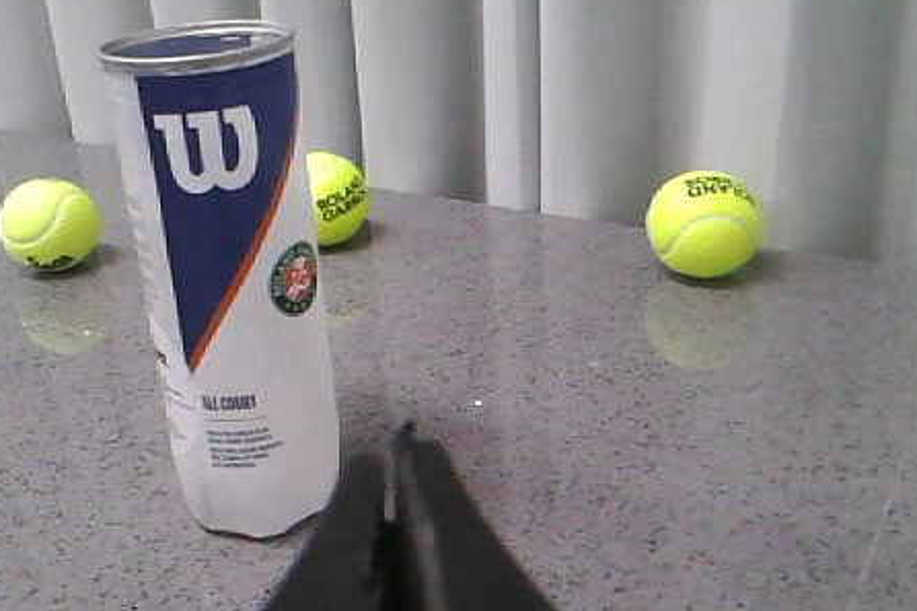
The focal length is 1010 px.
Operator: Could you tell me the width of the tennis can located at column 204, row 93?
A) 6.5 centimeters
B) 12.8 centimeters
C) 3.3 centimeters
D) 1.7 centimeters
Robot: A) 6.5 centimeters
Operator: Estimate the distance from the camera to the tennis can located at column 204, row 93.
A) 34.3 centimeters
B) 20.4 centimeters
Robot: A) 34.3 centimeters
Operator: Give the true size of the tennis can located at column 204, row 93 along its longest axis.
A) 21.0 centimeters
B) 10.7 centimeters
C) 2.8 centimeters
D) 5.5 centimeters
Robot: A) 21.0 centimeters
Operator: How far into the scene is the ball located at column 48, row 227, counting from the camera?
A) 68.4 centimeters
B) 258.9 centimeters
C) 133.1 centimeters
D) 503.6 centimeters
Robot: A) 68.4 centimeters
